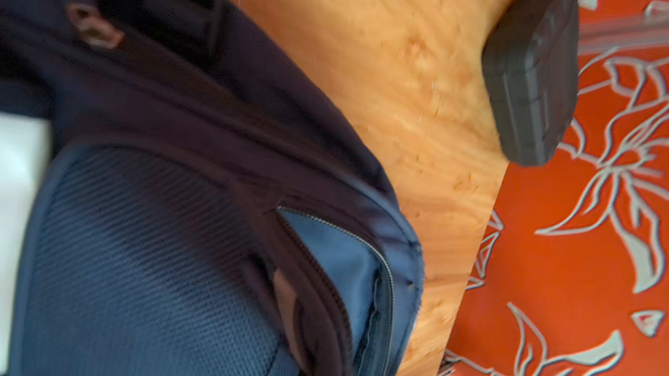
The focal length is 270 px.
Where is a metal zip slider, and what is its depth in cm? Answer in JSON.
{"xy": [98, 32], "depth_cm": 9.7}
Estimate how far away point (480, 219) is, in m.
0.54
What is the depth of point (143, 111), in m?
0.10
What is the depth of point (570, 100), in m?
0.46
